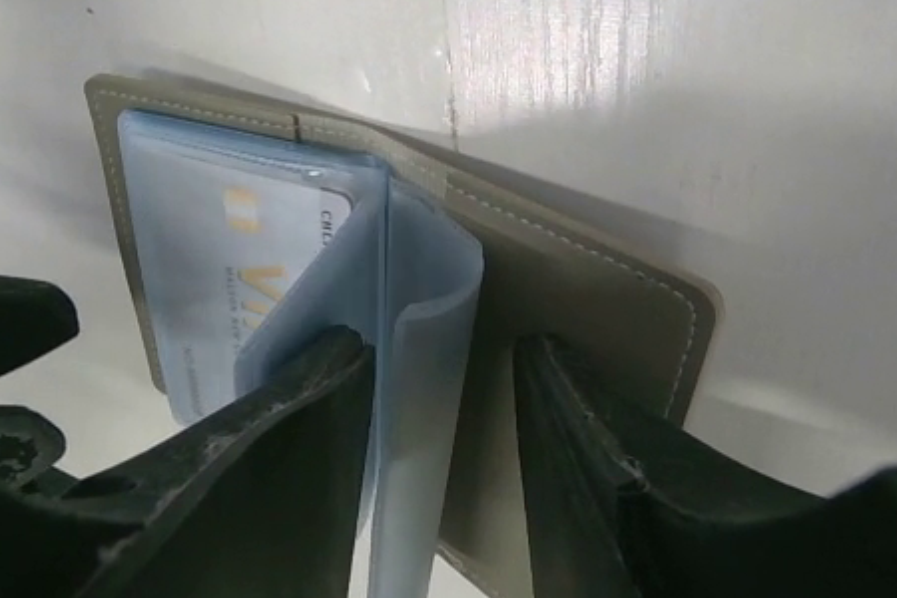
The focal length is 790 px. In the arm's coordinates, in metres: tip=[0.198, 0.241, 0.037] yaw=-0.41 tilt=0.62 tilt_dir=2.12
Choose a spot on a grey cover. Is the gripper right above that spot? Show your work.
Grey cover: pixel (620, 313)
Where the gripper would land: (442, 345)
Offset right in the image ≈ 0.028 m
Offset up in the image ≈ 0.004 m
Image right, in the arm's axes = (cos(yaw), sin(yaw)) = (cos(-0.41), sin(-0.41)) = (0.917, -0.399)
Image up, in the arm's axes = (-sin(yaw), cos(yaw)) = (0.399, 0.917)
Move = offset right * image right + offset up * image up = 0.028 * (0.917, -0.399) + 0.004 * (0.399, 0.917) = (0.027, -0.008) m
Target = tip + move = (0.198, 0.241) + (0.027, -0.008) = (0.225, 0.233) m
Distance to move = sqrt(0.027^2 + (-0.008)^2) = 0.028 m
Lined up (within 0.02 m)? 0.028 >= 0.02, so no
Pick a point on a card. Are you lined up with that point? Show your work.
Card: pixel (250, 274)
Where the gripper would land: (442, 345)
Offset right in the image ≈ -0.060 m
Offset up in the image ≈ -0.008 m, after correcting for the viewing angle (in raw pixels, the point is above the landing spot)
Image right, in the arm's axes = (cos(yaw), sin(yaw)) = (cos(-0.41), sin(-0.41)) = (0.917, -0.399)
Image up, in the arm's axes = (-sin(yaw), cos(yaw)) = (0.399, 0.917)
Move = offset right * image right + offset up * image up = -0.060 * (0.917, -0.399) + (-0.008) * (0.399, 0.917) = (-0.058, 0.017) m
Target = tip + move = (0.198, 0.241) + (-0.058, 0.017) = (0.140, 0.258) m
Distance to move = sqrt((-0.058)^2 + 0.017^2) = 0.060 m
Lined up (within 0.02 m)? 0.060 >= 0.02, so no
